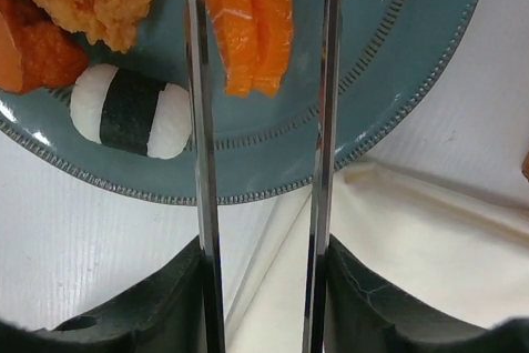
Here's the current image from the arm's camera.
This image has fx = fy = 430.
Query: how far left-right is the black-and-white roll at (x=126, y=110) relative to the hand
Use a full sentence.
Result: The left/right displacement of the black-and-white roll at (x=126, y=110) relative to the tool tip is 0.053 meters left.
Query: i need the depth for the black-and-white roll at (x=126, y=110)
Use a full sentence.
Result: Looking through the camera, the black-and-white roll at (x=126, y=110) is about 0.165 meters away.
